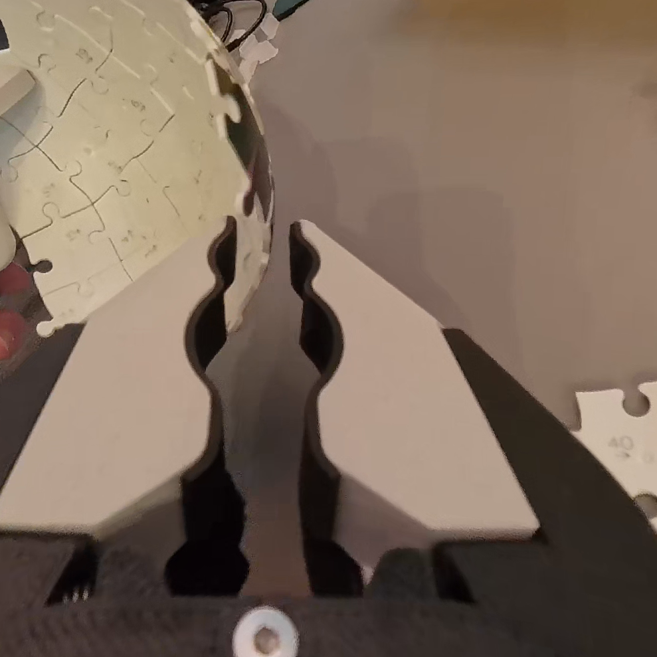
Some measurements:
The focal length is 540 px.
point 261,562 distance from viewpoint ... 18.1 centimeters
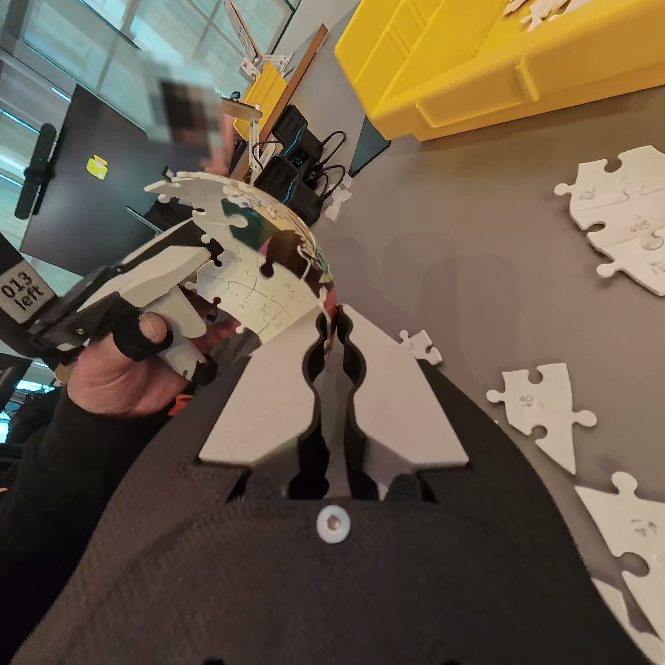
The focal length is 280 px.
point 78,46 distance from viewpoint ... 297.2 centimeters
